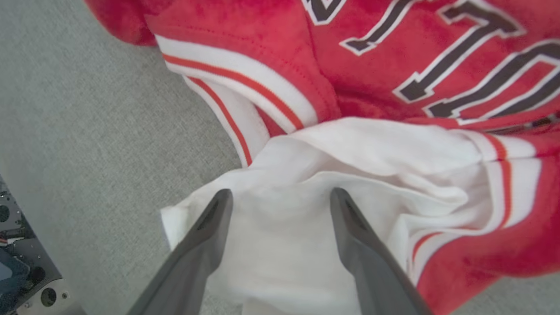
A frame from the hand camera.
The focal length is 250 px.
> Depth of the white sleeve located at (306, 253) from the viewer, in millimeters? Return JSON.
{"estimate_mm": 114}
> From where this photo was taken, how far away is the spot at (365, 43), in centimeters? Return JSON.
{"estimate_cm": 11.5}
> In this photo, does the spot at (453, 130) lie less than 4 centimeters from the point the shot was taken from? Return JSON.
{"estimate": false}
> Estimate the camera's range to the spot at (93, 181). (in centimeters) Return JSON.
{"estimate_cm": 14.9}
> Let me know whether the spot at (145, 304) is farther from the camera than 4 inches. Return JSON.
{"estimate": false}
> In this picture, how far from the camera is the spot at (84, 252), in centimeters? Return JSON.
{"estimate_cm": 15.2}
